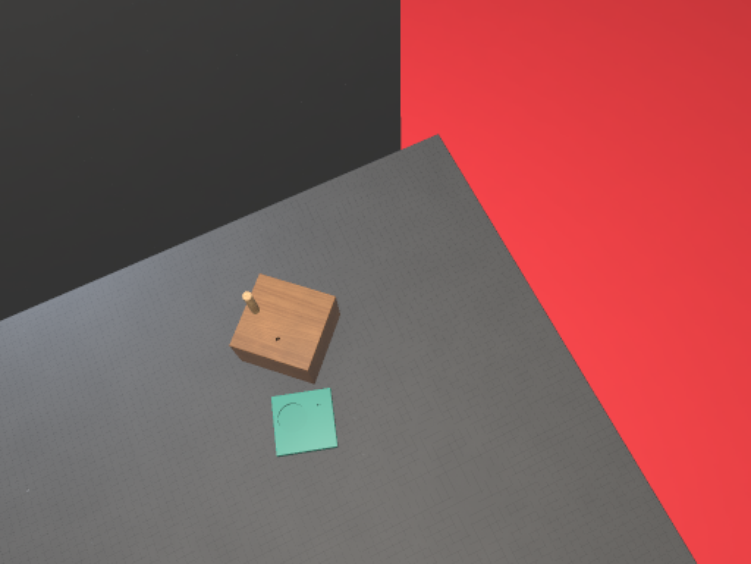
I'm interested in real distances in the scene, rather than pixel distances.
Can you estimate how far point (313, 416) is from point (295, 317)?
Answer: about 14.1 centimeters
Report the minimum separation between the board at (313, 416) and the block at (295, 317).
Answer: about 1.1 centimeters
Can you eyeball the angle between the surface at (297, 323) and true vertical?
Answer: about 90°
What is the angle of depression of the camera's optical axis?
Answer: about 68°
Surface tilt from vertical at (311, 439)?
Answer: about 90°
